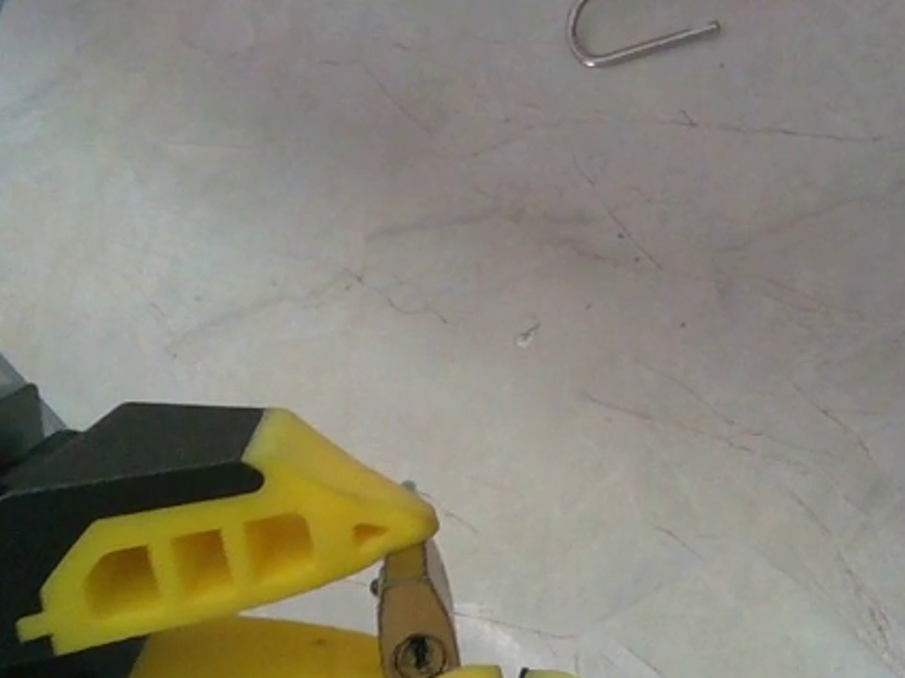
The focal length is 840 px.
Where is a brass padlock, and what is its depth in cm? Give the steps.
Pixel: (417, 634)
Edge pixels: (377, 624), (451, 613)
Size in pixels = √((451 - 377)² + (624 - 613)²) = 75 px
Physical size ≈ 1.2 cm
Depth = focal length × physical size / size in pixels = 840 × 1.2 / 75 = 13.4 cm
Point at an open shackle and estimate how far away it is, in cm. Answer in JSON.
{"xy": [640, 18], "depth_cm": 30.1}
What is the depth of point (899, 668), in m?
0.223
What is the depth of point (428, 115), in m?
0.348
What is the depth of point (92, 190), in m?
0.475
